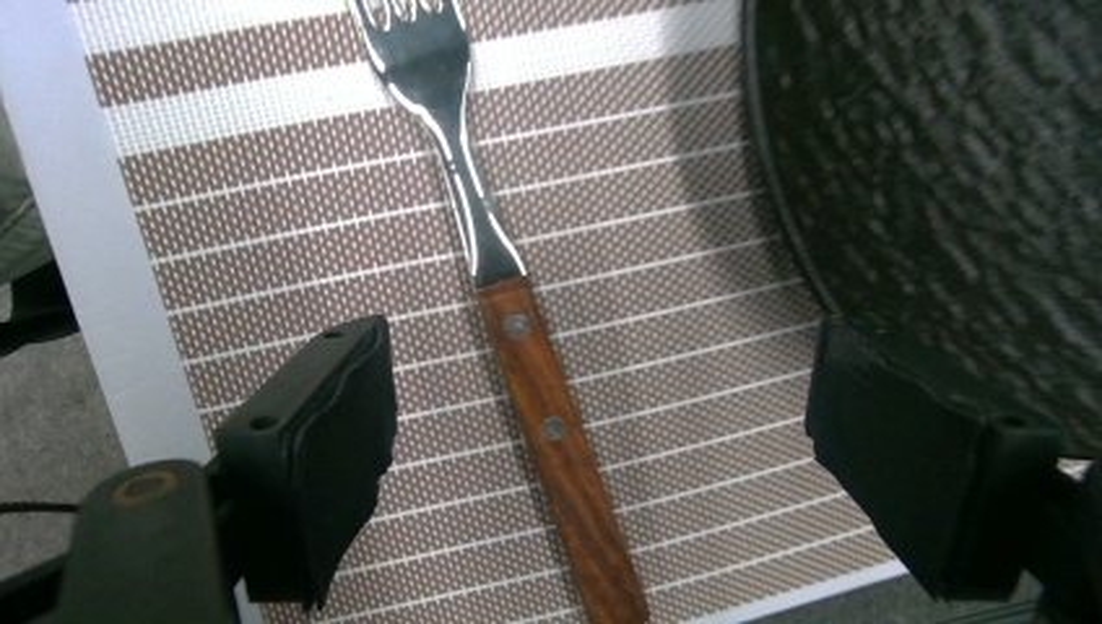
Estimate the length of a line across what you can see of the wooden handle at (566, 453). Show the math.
Physical size ≈ 1.4 cm
Endpoints: (536, 465), (588, 446)
Apparent size = √((588 - 536)² + (465 - 446)²) = 55 px
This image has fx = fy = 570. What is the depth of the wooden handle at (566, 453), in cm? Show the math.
Distance = focal length · physical size / apparent size = 570 · 1.4 / 55 = 14.5 cm
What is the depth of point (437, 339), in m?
0.145
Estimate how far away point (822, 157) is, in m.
0.132
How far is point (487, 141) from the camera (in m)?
0.139
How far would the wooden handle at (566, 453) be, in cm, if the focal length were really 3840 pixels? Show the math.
Distance = focal length · physical size / apparent size = 3840 · 1.4 / 55 = 97.7 cm
